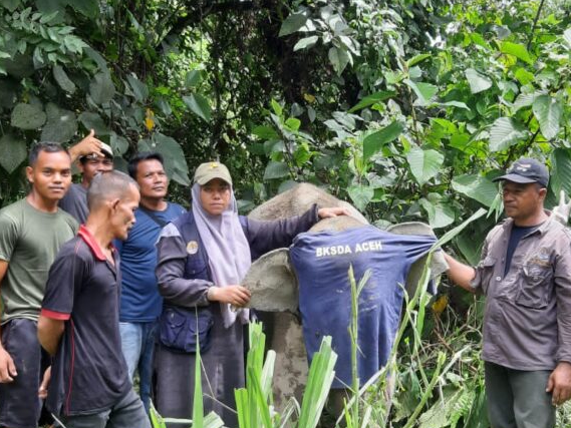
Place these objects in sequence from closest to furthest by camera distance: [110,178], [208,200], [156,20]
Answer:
[110,178] → [208,200] → [156,20]

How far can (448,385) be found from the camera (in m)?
3.55

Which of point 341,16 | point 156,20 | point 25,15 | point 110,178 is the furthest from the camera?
point 156,20

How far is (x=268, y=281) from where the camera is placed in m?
2.69

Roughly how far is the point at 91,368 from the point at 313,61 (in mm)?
3399

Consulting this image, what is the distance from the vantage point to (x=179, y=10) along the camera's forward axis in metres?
5.54

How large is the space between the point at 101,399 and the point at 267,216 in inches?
46.6

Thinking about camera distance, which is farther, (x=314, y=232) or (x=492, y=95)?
(x=492, y=95)

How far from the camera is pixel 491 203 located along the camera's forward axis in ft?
11.9

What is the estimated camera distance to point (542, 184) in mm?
2828

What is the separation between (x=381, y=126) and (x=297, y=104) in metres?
1.21

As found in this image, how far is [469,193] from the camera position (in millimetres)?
3679

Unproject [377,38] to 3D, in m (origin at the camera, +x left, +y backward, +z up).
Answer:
(-0.54, -4.61, 1.02)

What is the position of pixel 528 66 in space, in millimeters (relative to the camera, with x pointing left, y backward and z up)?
(-1272, -4114, 773)

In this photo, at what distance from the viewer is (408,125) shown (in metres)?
4.14

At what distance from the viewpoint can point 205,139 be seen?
5.68m

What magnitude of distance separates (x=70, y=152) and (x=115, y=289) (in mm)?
1186

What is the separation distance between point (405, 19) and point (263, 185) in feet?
5.93

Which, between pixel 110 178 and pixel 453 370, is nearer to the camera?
pixel 110 178

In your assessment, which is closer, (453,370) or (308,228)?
(308,228)

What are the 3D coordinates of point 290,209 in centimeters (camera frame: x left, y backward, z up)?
(-2, -341, 2)

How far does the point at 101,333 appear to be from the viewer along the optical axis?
8.59 feet

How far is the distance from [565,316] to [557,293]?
0.28 ft
